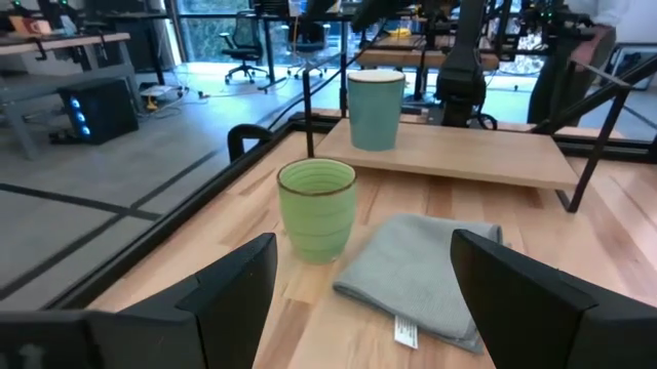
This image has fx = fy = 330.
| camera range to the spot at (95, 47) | 319.9 cm |
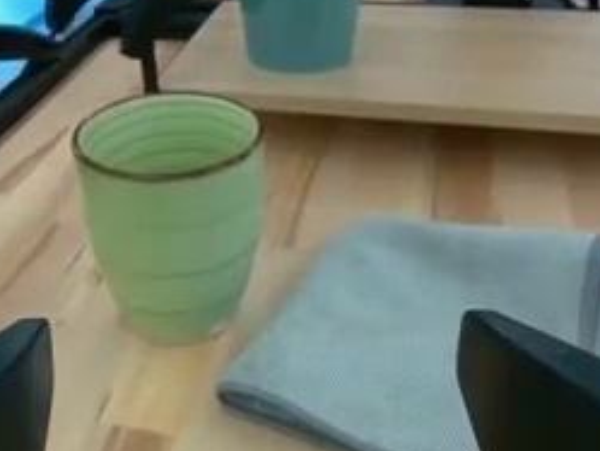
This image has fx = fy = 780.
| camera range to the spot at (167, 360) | 37.9 cm |
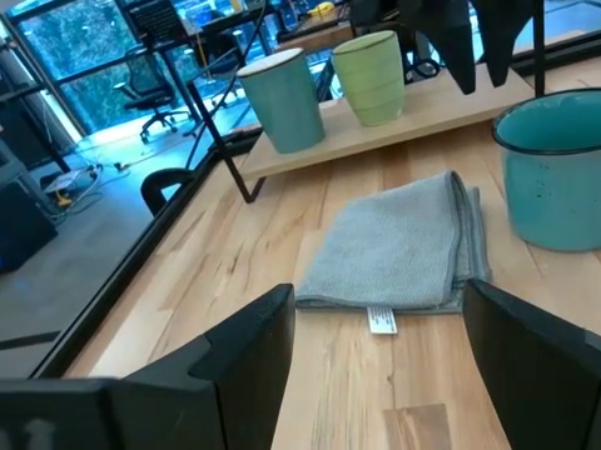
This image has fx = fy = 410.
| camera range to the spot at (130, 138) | 521.9 cm |
